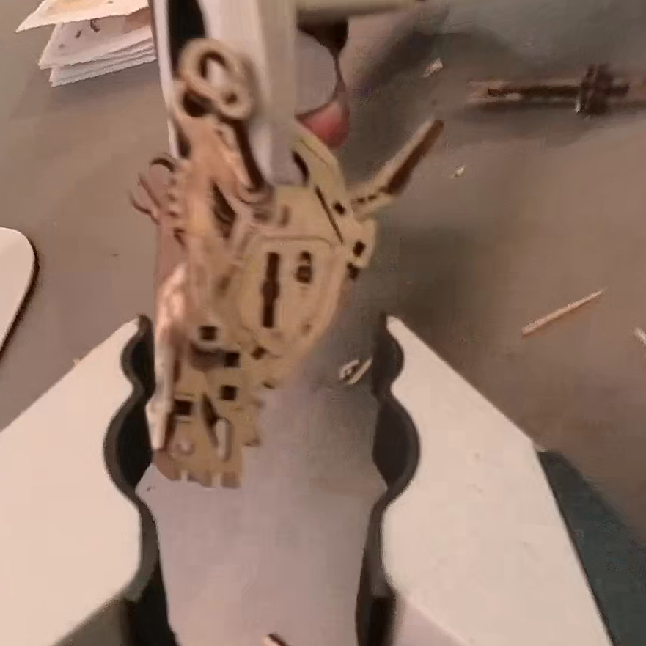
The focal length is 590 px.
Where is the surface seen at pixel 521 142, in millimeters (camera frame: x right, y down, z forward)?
(67, -61, 224)

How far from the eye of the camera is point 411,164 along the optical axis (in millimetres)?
168

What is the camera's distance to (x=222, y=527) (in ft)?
0.66

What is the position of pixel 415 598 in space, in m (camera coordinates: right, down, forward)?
(0.010, 0.033, 0.068)

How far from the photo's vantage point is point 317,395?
0.21 metres

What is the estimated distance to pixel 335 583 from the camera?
0.592 ft

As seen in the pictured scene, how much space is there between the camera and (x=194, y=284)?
0.441ft

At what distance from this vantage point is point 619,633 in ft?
0.22

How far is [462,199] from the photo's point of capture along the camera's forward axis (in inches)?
8.76

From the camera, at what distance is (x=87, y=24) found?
0.33m

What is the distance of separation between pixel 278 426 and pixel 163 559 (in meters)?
0.06

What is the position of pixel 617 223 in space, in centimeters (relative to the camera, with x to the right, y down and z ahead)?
(9.0, -2.9, 20.1)

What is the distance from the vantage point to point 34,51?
0.36 m
